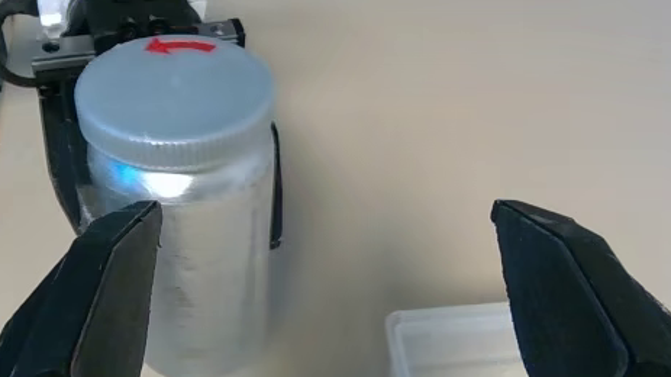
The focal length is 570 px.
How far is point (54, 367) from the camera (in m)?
0.08
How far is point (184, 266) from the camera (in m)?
0.16
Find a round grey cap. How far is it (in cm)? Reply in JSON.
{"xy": [173, 102], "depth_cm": 13.8}
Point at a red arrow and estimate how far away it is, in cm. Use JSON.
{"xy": [157, 47], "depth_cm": 15.1}
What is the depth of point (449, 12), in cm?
48.5
